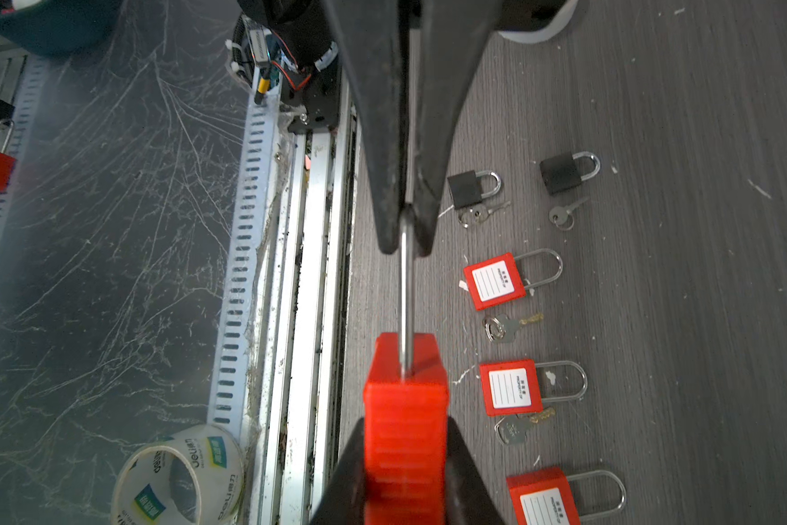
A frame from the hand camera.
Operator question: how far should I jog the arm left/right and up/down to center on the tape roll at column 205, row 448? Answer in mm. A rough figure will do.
Left by 173 millimetres; down by 170 millimetres
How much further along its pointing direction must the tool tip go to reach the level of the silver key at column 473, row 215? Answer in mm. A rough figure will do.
227 millimetres
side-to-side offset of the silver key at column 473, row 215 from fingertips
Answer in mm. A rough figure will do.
Right by 72 millimetres
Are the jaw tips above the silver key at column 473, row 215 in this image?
No
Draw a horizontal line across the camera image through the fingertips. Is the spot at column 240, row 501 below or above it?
Below
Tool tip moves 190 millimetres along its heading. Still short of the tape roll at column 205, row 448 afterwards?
No
